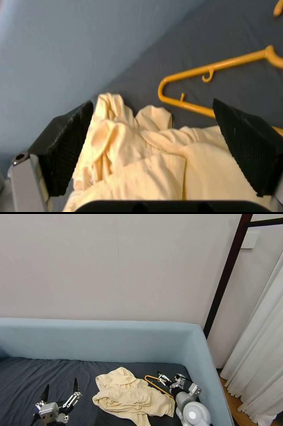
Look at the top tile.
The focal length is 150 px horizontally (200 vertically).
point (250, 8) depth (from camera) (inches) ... 11
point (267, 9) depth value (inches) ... 10
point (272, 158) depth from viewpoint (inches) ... 3
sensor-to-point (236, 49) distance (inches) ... 11
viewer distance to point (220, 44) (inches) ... 11
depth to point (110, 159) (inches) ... 12
